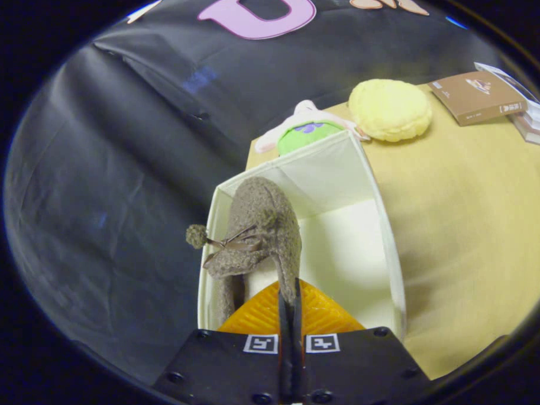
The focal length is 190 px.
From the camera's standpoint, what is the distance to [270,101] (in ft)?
1.905

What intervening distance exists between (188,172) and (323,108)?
1.750 feet

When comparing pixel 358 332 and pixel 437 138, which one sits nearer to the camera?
pixel 358 332

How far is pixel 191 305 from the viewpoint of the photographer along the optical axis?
0.541m

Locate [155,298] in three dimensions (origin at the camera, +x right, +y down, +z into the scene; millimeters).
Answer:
(-372, 338, 459)

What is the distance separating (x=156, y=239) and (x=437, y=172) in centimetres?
71.7

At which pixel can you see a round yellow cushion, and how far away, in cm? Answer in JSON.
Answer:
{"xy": [389, 110], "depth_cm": 24.3}

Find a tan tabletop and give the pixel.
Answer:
(471,224)

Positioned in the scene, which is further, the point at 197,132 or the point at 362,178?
the point at 197,132

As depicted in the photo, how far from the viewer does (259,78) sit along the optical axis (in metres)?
0.505

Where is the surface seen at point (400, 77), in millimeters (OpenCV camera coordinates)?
(412, -489, 397)

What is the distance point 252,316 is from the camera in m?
0.093

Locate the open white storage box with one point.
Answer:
[382,224]

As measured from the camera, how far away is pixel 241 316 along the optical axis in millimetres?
93

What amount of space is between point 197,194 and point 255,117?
37.8 centimetres

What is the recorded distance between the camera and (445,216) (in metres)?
0.204

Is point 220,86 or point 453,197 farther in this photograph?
point 220,86

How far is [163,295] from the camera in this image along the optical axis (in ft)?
1.585

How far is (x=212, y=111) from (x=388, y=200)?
64.8 cm

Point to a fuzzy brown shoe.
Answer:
(258, 230)

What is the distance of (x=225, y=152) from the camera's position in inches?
29.54
